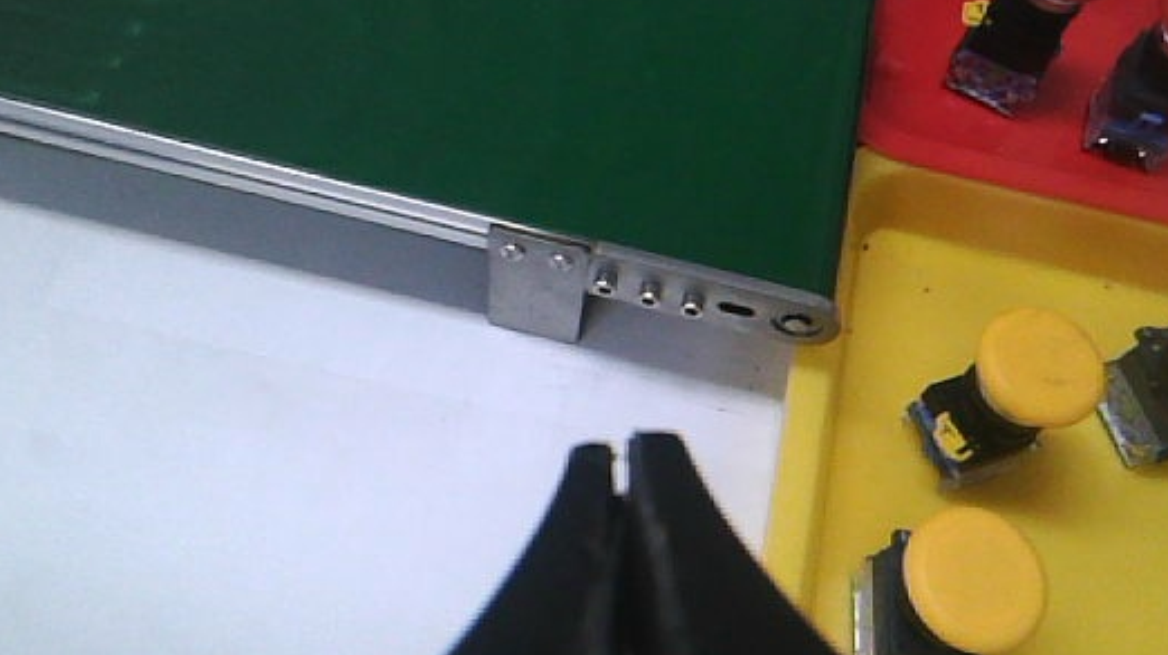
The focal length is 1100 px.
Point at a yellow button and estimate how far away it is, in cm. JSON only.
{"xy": [974, 580], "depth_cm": 29.2}
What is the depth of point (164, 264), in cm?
40.0
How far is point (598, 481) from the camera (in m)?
0.10
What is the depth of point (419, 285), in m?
0.41
